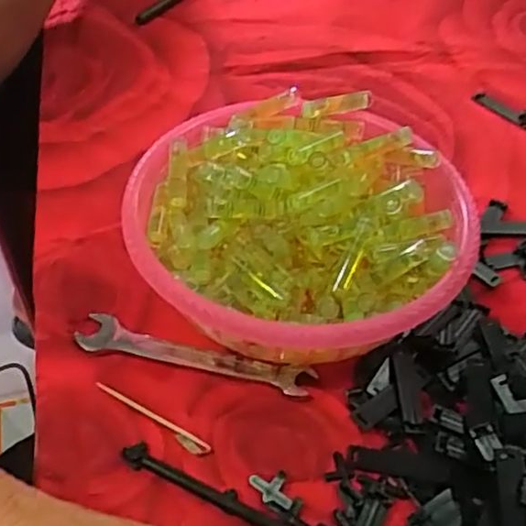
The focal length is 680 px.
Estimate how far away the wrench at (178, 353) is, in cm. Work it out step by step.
Edges: (95, 331), (314, 377)
True span across the view ~ 11.0 cm
Apparent span = sqrt((314 - 95)**2 + (377 - 331)**2) = 224 px
Distance = focal length * true span / apparent span = 680 * 11.0 / 224 = 33.4 cm
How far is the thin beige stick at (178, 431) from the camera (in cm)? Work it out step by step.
Edges: (101, 383), (207, 453)
True span across the view ~ 5.8 cm
Apparent span = sqrt((207 - 101)**2 + (453 - 383)**2) = 127 px
Distance = focal length * true span / apparent span = 680 * 5.8 / 127 = 31.1 cm
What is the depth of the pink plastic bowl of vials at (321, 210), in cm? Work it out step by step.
Edges: (122, 226), (480, 226)
True span across the view ~ 18.5 cm
Apparent span = 480 - 122 = 358 px
Distance = focal length * true span / apparent span = 680 * 18.5 / 358 = 35.1 cm
